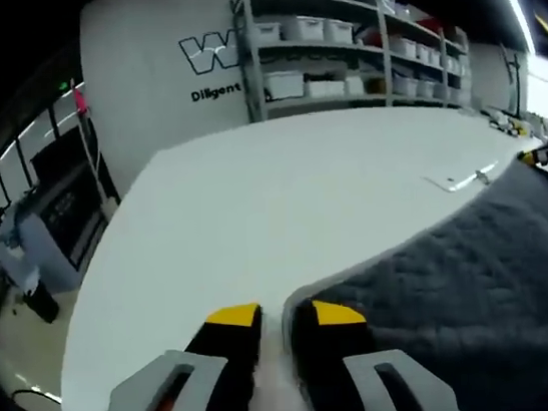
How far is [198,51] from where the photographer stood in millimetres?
1706

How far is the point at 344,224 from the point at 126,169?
2.41 meters

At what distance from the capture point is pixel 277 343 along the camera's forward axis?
104 millimetres

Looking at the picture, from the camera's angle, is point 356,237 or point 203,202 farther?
point 203,202

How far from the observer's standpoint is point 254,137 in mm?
514

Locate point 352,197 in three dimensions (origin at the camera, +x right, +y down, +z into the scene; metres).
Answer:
(0.088, -0.009, 0.228)

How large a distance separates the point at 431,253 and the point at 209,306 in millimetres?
180

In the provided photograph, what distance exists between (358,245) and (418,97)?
128.42 inches

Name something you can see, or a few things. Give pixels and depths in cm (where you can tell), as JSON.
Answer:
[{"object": "bench", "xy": [255, 199], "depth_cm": 25.3}, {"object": "towel", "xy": [476, 281]}]

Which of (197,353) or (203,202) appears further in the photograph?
(203,202)

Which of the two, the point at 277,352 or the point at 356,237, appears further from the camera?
the point at 356,237

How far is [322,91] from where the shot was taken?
2.02 meters

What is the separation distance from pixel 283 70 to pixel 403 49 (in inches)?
64.41

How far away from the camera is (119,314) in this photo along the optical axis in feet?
0.42

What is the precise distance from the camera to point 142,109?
1.73 meters

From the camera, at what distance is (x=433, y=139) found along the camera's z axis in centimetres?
38.5

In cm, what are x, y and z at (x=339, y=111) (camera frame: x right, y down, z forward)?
(24.3, -35.4, 72.1)

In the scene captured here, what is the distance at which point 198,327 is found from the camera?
0.400 feet
